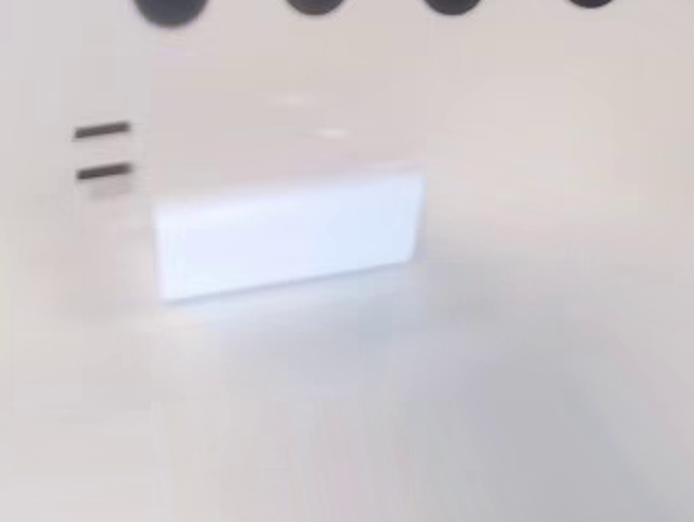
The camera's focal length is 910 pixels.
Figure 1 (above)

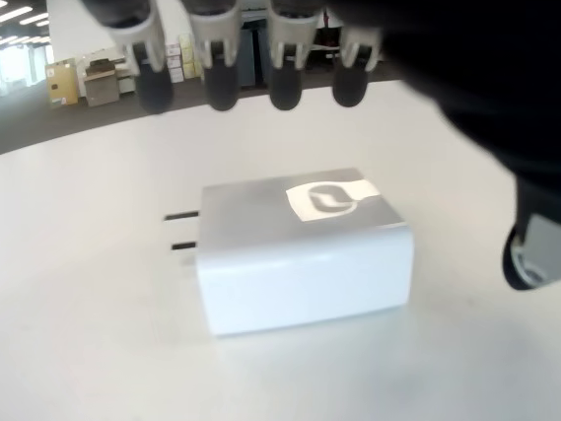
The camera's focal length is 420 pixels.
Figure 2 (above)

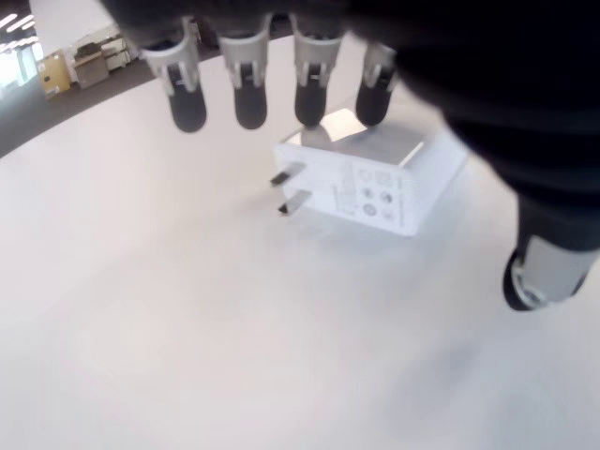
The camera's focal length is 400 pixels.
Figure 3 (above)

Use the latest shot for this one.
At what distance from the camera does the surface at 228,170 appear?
8.4 inches
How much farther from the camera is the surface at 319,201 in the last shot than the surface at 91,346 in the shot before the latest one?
1.7 inches
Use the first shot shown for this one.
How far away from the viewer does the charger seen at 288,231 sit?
8.2 inches
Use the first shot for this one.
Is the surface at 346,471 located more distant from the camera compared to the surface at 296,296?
nope
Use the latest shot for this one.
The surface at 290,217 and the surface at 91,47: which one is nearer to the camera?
the surface at 290,217
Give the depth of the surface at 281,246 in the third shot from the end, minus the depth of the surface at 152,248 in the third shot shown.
1.5 inches
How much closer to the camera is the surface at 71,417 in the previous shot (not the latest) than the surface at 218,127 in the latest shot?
6.8 inches
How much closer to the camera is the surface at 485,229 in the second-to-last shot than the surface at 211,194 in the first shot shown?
1.4 inches
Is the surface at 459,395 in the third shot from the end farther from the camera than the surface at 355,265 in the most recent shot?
yep
